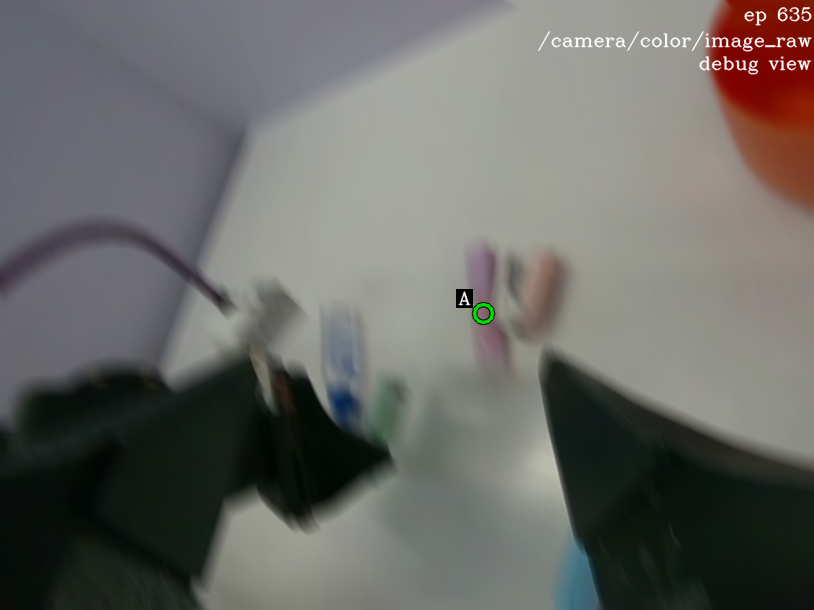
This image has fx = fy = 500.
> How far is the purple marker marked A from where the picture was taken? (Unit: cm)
40.2 centimetres
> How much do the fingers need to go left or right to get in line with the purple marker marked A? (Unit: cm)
right 5.7 centimetres
